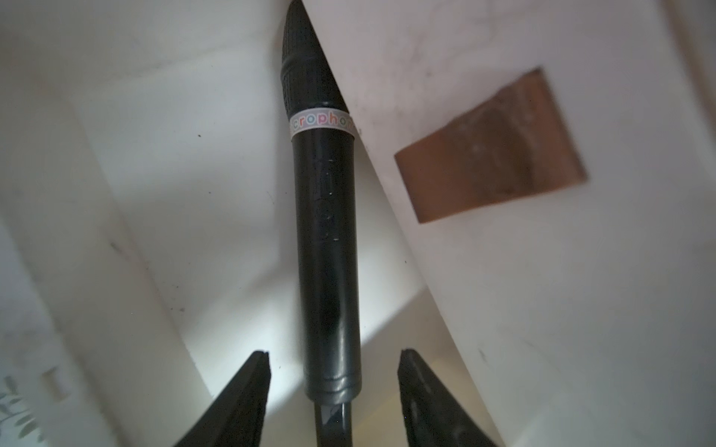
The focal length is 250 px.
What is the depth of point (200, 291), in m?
0.140
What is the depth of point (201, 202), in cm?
14.3
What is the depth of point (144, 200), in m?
0.136
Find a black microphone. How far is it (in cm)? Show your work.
Pixel: (322, 126)
Edge pixels: (297, 224), (355, 220)
Apparent size = sqrt((355 - 297)^2 + (224 - 220)^2) = 58 px
Physical size: about 2.9 cm
Depth = focal length * physical size / apparent size = 250 * 2.9 / 58 = 12.5 cm
